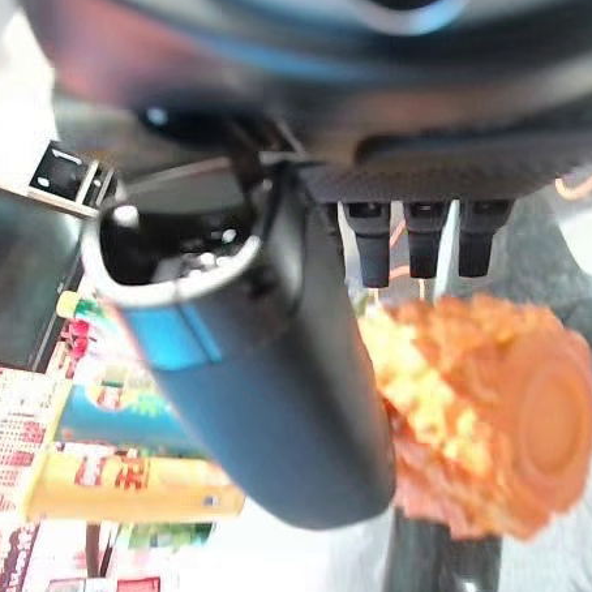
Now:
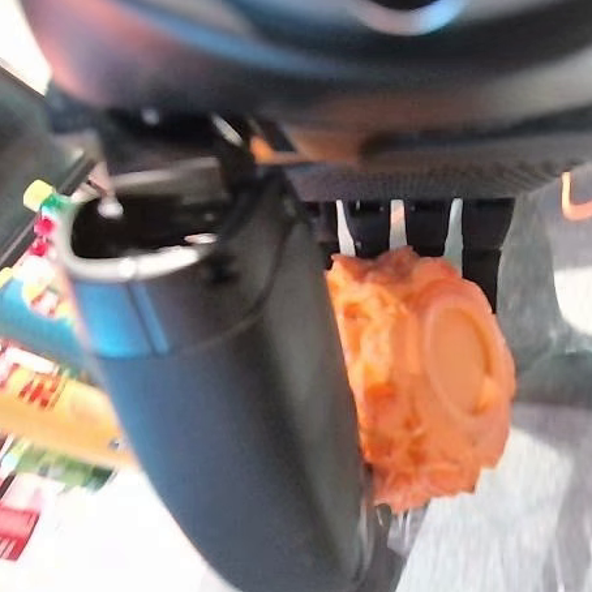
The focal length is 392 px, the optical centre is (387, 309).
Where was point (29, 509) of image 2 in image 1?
[150, 575]
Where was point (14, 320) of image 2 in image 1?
[89, 422]
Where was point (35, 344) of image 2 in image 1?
[112, 438]
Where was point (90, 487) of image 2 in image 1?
[197, 541]
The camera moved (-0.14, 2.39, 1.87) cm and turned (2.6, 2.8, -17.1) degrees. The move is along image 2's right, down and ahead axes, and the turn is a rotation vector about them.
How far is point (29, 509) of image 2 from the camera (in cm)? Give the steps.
Same point in image 1: (150, 575)
Lens distortion: small
Corrected for the turn = (150, 575) rotated by (-2.6, -2.8, 17.1) degrees = (40, 521)
Disparity in y = 521 − 509 = 12 px
Pixels from centre = 521 − 309 = 212 px
Depth = (focal length × move down − pixels from centre × move ahead) / disparity = (392 × 2.39 − 212 × 1.87) / 12 = (936.88 − 396.44) / 12 = 540.44 / 12 = 45.0 cm
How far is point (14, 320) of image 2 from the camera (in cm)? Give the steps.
Same point in image 1: (89, 422)
Lens distortion: small
Corrected for the turn = (89, 422) rotated by (-2.6, -2.8, 17.1) degrees = (31, 345)
Disparity in y = 345 − 320 = 25 px
Pixels from centre = 345 − 309 = 36 px
Depth = (focal length × move down − pixels from centre × move ahead) / disparity = (392 × 2.39 − 36 × 1.87) / 25 = (936.88 − 67.32) / 25 = 869.56 / 25 = 34.8 cm
